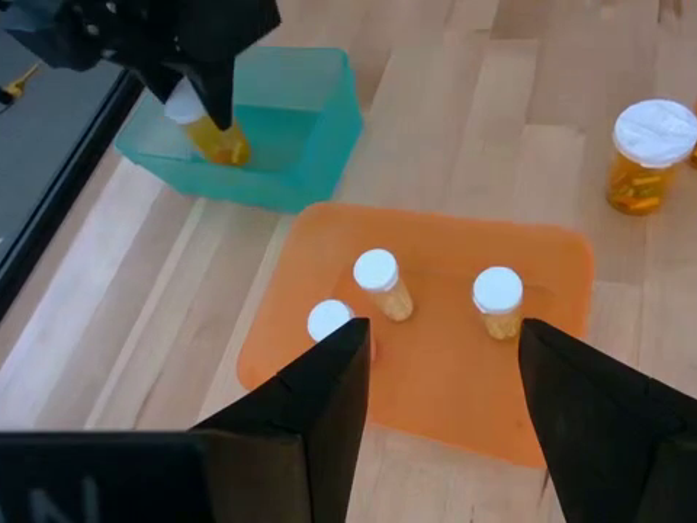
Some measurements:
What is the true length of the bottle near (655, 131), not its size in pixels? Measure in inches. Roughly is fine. Looks like 3 in.
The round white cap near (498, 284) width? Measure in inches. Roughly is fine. Close to 1 in.
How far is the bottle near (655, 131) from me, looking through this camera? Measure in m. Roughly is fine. It's 0.28 m away.
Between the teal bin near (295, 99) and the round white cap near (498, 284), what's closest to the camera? Going with the round white cap.
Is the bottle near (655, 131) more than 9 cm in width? no
